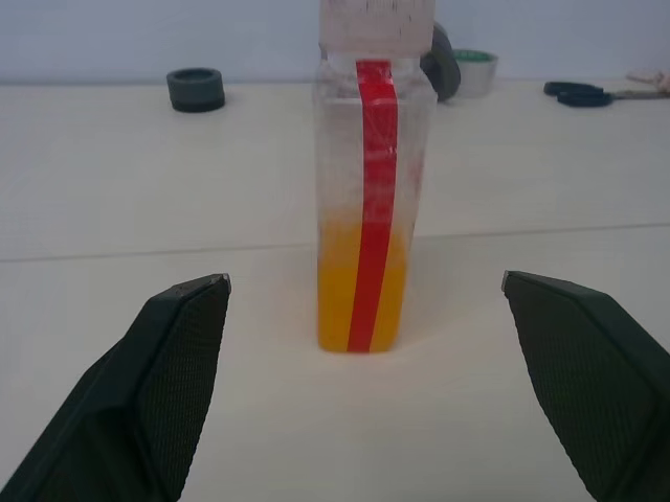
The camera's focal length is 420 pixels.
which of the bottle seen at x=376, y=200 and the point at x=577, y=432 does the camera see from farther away The bottle seen at x=376, y=200
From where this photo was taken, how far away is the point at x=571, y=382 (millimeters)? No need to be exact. Approximately 76 millimeters
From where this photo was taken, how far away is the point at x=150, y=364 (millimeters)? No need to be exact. Approximately 63 millimeters
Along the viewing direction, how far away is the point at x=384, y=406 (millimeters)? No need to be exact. Approximately 196 millimeters
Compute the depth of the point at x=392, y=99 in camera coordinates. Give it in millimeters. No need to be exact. Approximately 143 millimeters
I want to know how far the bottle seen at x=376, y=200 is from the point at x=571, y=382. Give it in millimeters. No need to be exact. Approximately 103 millimeters
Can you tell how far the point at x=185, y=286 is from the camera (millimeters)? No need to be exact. Approximately 90 millimeters
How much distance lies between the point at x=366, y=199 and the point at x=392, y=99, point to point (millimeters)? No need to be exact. Approximately 39 millimeters
